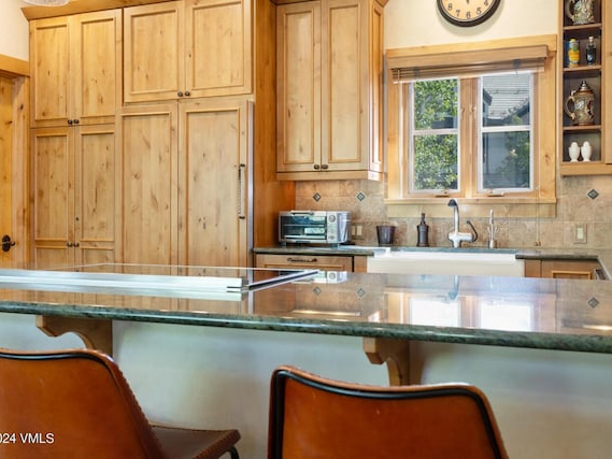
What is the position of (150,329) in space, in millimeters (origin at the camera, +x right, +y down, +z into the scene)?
(-454, 291, 1777)

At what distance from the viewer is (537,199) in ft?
13.2

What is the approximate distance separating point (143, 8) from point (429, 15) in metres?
2.03

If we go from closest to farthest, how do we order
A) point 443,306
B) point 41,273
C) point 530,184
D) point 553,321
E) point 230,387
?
point 553,321, point 443,306, point 230,387, point 41,273, point 530,184

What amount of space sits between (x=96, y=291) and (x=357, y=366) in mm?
740

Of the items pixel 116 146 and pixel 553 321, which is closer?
pixel 553 321

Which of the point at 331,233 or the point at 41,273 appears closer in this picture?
the point at 41,273

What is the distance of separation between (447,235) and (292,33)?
70.5 inches

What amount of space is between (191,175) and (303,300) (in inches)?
112

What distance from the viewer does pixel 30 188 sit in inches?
184

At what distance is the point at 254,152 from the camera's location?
13.2 ft

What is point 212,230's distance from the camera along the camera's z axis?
4110 mm

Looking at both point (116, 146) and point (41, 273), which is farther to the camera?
point (116, 146)

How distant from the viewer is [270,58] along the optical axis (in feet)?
13.9

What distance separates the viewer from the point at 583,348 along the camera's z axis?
1.03 meters

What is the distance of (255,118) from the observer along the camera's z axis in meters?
4.01

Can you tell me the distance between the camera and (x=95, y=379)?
1147 mm

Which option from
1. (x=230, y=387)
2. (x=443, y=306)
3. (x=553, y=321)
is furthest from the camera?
(x=230, y=387)

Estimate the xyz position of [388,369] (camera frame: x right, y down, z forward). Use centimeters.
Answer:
(19, 32, 139)

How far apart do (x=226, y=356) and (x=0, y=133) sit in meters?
3.72

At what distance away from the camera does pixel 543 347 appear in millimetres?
1052

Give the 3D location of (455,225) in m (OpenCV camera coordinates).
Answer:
(1.01, -0.03, 4.08)

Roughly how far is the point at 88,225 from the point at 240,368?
10.6ft
